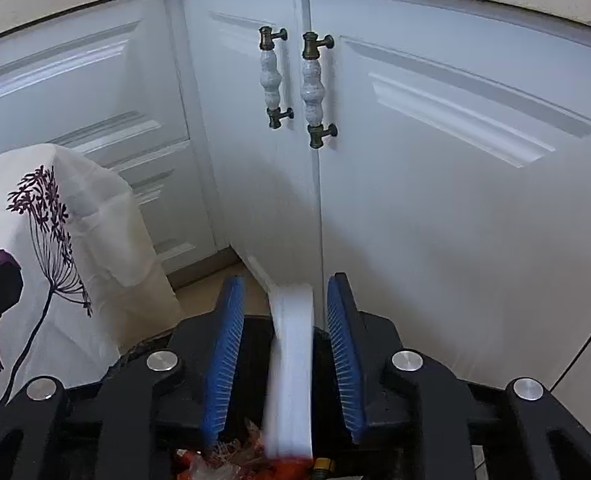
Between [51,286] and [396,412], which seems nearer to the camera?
[396,412]

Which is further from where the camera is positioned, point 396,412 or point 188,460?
point 188,460

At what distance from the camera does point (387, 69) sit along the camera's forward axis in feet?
0.97

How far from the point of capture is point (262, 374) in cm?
40.8

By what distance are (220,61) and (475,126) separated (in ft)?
1.47

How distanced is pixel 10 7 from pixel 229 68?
388 millimetres

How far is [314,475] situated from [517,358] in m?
0.24

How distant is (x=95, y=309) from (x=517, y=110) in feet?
1.39

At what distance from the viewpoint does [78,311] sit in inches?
12.95

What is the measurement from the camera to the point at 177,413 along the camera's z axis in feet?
0.23

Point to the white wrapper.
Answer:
(291, 384)

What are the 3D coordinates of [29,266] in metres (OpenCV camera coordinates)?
(-0.197, 0.026, 0.251)

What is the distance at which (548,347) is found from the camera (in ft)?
0.86

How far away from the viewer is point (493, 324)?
12.16 inches

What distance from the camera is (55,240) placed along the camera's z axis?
31.1cm

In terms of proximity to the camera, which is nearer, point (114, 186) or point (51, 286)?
point (51, 286)

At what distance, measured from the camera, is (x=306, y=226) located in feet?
1.81

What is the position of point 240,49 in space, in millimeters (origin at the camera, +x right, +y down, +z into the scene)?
(-75, -257, 496)
